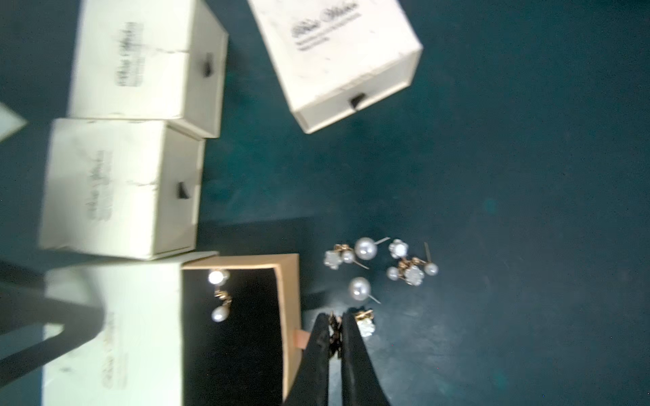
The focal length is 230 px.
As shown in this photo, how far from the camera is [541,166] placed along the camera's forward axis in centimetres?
15.3

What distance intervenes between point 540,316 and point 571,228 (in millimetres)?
57

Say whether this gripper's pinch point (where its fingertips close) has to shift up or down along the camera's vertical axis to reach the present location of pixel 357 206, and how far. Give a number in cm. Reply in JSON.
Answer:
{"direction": "up", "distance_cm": 4.6}

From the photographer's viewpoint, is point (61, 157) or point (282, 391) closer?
point (282, 391)

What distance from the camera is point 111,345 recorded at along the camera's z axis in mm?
137

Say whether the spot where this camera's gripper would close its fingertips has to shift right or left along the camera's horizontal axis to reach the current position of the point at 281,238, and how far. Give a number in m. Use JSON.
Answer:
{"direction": "left", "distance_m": 0.033}

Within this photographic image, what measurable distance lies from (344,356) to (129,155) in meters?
0.164

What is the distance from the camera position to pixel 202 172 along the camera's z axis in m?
0.177

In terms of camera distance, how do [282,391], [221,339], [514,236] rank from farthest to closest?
[514,236]
[221,339]
[282,391]

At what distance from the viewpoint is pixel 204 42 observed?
15.7 centimetres

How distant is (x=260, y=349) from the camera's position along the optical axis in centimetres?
12.9

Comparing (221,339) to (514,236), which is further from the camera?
(514,236)

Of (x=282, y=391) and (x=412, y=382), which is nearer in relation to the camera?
(x=282, y=391)

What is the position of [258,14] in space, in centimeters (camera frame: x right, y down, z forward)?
(-4.2, -10.6, 14.0)

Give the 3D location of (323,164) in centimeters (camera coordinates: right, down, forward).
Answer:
(-0.2, -2.4, 16.8)

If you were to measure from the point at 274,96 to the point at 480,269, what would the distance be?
0.613ft

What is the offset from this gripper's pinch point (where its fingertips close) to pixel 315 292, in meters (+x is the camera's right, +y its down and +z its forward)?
(-0.008, 0.011, 0.066)

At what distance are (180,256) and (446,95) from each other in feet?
0.698

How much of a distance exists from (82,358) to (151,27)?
0.197 m

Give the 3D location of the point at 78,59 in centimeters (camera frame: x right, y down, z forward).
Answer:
(-16.3, -8.5, 14.8)

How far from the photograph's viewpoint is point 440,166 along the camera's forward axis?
0.160m

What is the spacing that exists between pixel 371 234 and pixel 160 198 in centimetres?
13.9

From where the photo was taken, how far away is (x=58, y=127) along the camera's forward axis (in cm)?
14.8

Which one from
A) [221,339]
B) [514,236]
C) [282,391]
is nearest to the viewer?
[282,391]

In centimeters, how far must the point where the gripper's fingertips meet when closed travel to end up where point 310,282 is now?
6.8

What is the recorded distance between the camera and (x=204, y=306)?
13.3 centimetres

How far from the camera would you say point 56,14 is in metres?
0.201
